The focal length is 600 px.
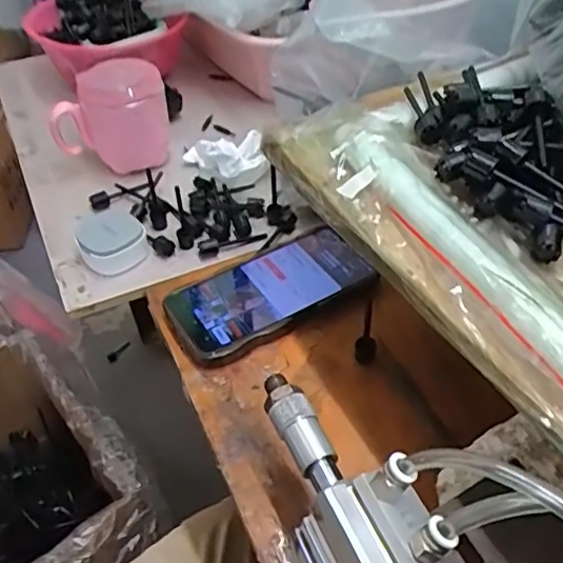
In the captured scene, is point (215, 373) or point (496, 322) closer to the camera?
point (496, 322)

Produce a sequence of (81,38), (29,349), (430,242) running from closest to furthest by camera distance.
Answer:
(430,242) < (81,38) < (29,349)

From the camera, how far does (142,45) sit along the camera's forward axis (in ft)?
2.103

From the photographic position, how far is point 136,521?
0.641 m

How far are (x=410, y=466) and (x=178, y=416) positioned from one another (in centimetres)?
115.1

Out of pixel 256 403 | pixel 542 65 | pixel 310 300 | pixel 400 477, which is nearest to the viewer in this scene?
pixel 400 477

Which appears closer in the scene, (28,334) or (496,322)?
(496,322)

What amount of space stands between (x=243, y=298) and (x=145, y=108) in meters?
0.230

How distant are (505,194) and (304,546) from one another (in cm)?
20.8

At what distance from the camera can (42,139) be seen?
2.152 feet

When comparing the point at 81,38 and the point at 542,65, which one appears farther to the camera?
the point at 81,38

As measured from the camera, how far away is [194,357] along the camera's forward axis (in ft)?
1.452

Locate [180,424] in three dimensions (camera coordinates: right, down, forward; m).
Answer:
(-0.229, 0.324, 1.359)

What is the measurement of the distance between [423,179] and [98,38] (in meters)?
0.471

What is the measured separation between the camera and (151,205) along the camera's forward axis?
1.822 ft

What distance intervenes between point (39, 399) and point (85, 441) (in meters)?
0.214

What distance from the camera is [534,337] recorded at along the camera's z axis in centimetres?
26.2

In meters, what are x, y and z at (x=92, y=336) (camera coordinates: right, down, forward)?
(-0.436, 0.126, 1.382)

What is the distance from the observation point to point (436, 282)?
0.992 ft

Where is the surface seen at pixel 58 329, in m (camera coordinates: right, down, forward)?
(-0.377, 0.082, 1.017)

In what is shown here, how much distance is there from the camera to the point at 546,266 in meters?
0.306

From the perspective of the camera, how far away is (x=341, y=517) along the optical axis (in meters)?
0.267

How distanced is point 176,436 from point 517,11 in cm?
117.6
